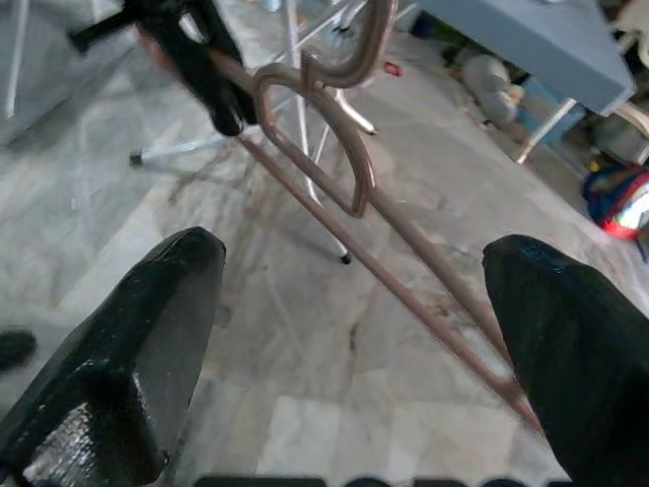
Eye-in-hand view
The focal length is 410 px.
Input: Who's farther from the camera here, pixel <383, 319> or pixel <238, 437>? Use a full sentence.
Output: Between pixel <383, 319> and pixel <238, 437>, the one lying at greater depth is pixel <383, 319>.
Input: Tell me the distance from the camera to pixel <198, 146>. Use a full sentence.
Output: Relative to the camera, pixel <198, 146> sits at a depth of 1.028 m.
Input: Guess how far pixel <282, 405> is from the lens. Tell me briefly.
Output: The picture puts pixel <282, 405> at a depth of 0.880 m.
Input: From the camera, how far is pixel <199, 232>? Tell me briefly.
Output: The distance from the camera to pixel <199, 232> is 0.096 m.
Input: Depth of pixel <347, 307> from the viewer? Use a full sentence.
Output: Seen from the camera, pixel <347, 307> lies at a depth of 1.057 m.
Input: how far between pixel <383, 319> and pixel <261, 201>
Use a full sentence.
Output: Taking depth into account, pixel <383, 319> and pixel <261, 201> are 0.456 m apart.
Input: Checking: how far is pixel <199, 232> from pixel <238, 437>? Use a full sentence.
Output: The real-world distance between pixel <199, 232> and pixel <238, 437> is approximately 0.839 m.
